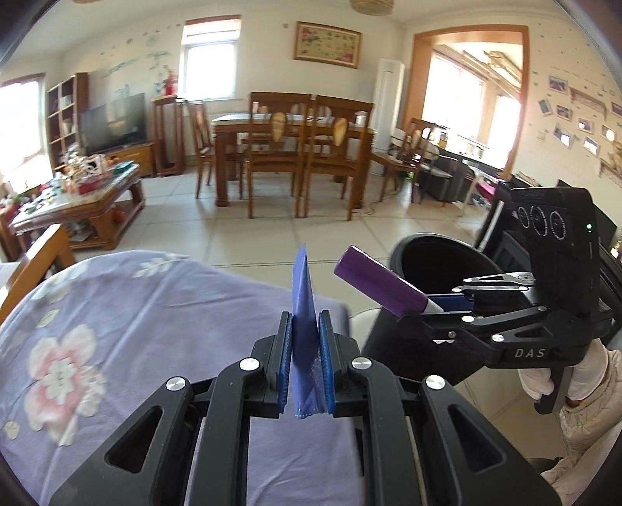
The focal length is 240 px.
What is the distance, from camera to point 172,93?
2135 millimetres

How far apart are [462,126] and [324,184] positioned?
3.133 meters

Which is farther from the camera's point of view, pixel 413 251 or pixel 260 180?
pixel 260 180

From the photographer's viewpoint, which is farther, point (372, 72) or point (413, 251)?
point (372, 72)

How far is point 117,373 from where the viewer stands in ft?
0.555

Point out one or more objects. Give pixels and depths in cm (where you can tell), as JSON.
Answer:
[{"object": "flat blue packet", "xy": [303, 296]}, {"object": "TV", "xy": [113, 123]}, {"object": "purple floral sheet", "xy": [117, 331], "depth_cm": 20.7}, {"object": "black trash bin", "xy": [439, 255], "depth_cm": 42.8}, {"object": "tiled floor", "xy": [253, 234], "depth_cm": 170.5}, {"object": "purple tube", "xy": [379, 286], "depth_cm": 15.6}]

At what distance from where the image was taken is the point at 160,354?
0.650ft

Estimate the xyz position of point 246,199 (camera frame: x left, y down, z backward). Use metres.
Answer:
(0.552, -0.568, -2.155)

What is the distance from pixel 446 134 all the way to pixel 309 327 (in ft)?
11.323

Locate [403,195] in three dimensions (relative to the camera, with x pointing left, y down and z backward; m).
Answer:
(-1.220, -0.805, -2.750)

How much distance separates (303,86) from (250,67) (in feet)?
2.646

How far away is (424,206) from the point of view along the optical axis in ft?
8.525

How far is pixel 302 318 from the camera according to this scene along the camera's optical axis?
4.56 inches

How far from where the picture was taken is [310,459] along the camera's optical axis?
0.457 feet

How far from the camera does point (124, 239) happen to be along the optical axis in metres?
1.509

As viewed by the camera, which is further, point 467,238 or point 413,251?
point 467,238

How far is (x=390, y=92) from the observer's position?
265.3 cm

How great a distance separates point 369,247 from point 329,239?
0.990ft
